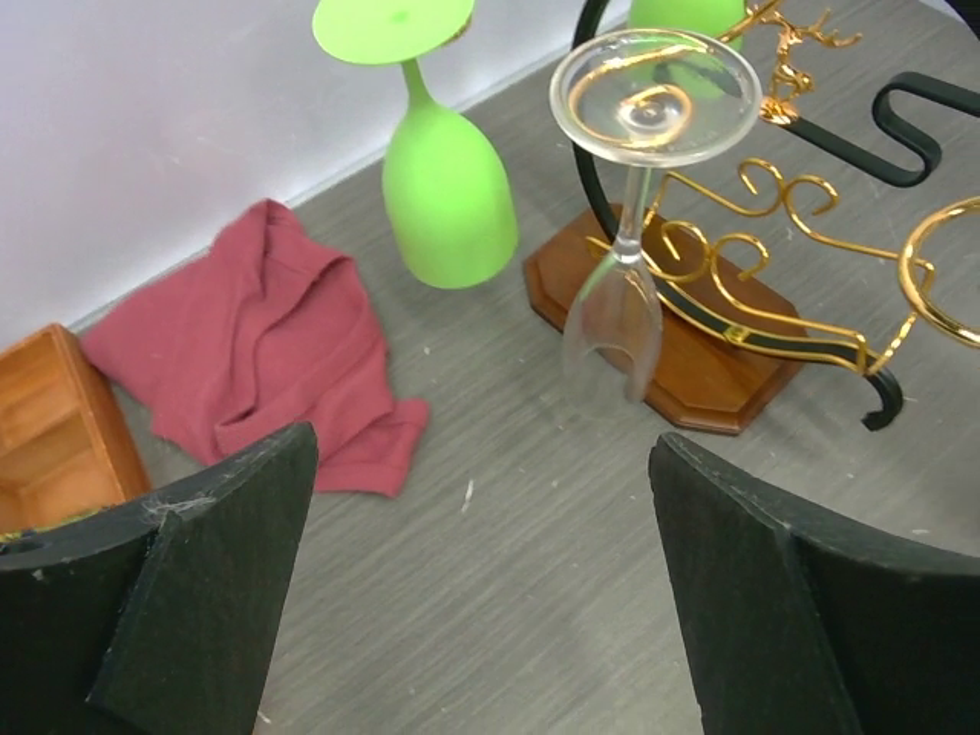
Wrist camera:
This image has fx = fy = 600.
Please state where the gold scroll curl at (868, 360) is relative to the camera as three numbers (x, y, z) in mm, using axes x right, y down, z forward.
(219, -6, 344)

